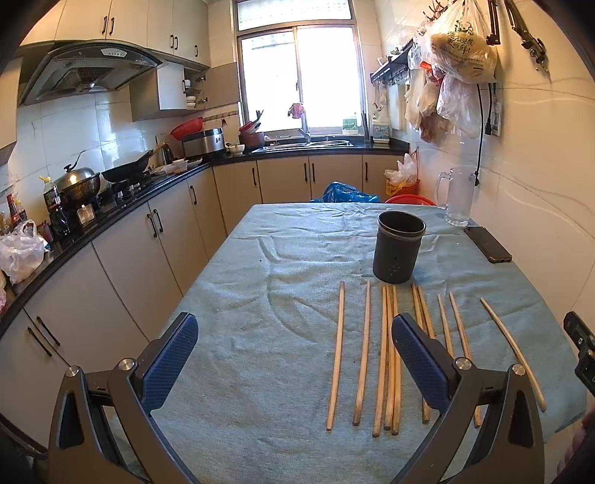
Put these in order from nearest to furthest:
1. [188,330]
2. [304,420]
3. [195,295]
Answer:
1. [188,330]
2. [304,420]
3. [195,295]

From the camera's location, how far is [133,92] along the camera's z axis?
42.77 inches

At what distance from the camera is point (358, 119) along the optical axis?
5.876ft

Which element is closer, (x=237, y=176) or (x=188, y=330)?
(x=188, y=330)

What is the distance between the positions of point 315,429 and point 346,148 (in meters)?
1.551

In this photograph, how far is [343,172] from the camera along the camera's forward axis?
1507mm

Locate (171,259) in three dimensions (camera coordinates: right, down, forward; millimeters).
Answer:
(-699, 65, 1150)

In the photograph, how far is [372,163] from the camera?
144.7 cm

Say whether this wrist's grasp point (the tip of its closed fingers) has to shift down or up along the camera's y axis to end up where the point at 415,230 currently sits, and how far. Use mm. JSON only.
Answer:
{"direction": "up", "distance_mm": 65}

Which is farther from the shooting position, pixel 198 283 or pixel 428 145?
pixel 428 145

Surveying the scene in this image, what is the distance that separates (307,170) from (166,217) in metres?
0.973

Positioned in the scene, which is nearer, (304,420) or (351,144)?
(304,420)

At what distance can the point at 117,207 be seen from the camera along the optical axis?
2.610ft

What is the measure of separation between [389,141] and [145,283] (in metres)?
2.023

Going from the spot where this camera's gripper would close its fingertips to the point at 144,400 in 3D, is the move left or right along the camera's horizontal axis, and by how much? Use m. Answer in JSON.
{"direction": "left", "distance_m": 0.052}

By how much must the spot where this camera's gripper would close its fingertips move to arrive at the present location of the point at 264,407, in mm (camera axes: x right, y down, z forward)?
(-33, 137, 71)

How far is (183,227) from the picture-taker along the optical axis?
126.4 centimetres

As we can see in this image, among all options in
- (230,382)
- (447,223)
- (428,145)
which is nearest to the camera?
(230,382)

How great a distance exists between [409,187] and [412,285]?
111.8cm

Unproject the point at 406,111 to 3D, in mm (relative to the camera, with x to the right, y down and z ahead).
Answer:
(673, -826, 1088)

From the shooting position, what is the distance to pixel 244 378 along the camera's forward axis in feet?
0.773

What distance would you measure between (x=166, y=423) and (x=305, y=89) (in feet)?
7.613

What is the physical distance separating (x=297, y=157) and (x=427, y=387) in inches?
62.30

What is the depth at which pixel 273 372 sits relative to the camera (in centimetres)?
24.3

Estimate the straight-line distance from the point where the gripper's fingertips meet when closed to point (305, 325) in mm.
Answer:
191

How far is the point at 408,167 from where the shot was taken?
1187 mm

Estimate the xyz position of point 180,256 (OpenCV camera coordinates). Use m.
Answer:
(-0.684, 0.051, 1.242)
